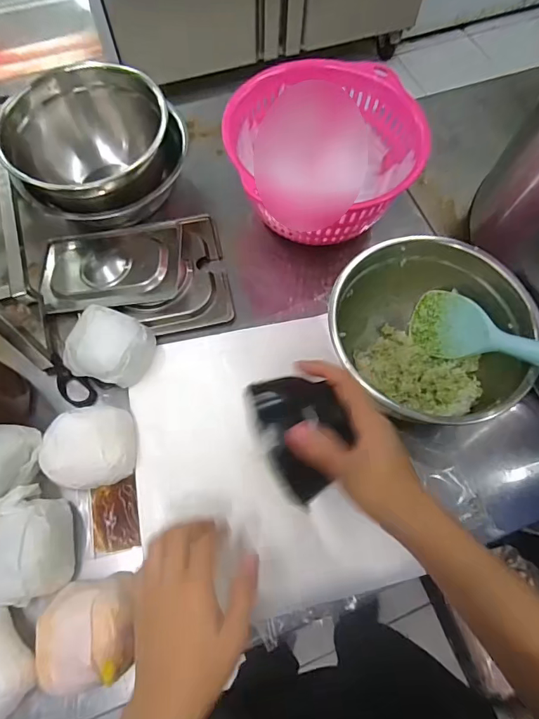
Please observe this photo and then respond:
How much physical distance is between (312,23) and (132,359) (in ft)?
5.910

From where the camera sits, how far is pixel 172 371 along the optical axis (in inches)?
19.27

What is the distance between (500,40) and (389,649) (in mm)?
2294

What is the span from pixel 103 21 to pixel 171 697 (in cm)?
202.1

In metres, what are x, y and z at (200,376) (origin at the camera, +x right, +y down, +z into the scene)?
(-0.078, 0.019, 0.489)

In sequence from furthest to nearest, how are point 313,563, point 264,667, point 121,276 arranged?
point 264,667 → point 121,276 → point 313,563

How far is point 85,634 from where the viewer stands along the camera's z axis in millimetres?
347

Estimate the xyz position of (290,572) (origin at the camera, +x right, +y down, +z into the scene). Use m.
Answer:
(0.020, 0.200, 0.408)

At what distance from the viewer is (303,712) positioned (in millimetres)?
648

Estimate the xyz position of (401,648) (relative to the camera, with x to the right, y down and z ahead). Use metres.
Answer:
(0.211, 0.464, 0.696)

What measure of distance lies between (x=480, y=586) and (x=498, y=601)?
0.012 m

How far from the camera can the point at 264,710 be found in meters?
0.642

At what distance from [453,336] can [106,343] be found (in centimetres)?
35.9

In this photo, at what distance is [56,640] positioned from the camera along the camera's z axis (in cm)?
34.6

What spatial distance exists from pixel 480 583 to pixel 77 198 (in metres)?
0.550

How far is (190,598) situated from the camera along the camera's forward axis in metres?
0.315

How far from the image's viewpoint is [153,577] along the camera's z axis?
0.330m

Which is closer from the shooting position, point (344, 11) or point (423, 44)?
point (344, 11)

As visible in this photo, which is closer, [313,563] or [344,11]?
[313,563]

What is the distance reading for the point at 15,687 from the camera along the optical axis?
345 mm

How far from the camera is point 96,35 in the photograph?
159.8 centimetres

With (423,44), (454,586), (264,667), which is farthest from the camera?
(423,44)

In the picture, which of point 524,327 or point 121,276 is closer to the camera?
point 524,327
